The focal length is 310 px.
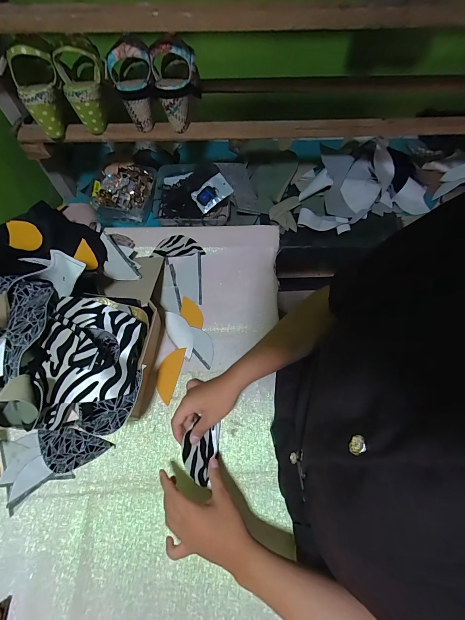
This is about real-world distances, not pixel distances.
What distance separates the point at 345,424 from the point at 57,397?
13.53 inches

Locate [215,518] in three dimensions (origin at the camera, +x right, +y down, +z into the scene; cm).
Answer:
(-2.2, 26.4, 38.7)

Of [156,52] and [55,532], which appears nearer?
[55,532]

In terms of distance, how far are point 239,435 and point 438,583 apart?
14.70 inches

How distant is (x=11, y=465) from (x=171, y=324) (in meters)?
0.341

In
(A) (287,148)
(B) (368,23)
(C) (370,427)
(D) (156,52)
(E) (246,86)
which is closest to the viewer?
(C) (370,427)

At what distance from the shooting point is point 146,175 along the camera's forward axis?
2.669 feet

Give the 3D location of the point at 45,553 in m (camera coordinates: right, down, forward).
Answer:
(-0.277, 0.362, 0.454)

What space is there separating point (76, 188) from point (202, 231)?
0.462 metres

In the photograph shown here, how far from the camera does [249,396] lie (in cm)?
54.9

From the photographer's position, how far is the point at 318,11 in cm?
44.0

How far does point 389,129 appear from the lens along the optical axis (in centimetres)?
63.1

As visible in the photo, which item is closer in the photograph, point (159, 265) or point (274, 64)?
point (159, 265)

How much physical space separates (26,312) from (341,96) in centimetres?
85.1

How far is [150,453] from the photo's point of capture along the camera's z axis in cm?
51.4

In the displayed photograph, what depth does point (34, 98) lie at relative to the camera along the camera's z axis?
0.536 meters

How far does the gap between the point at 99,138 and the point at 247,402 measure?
2.019ft

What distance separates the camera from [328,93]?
28.96 inches

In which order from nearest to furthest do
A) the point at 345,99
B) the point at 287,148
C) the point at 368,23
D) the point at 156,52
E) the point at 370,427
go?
the point at 370,427 < the point at 368,23 < the point at 156,52 < the point at 345,99 < the point at 287,148

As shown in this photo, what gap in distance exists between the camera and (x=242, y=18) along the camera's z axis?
1.454 ft

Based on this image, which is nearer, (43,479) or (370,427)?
(370,427)

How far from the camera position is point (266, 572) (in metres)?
0.348

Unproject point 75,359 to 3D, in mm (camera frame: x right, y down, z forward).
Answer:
(-204, 64, 397)
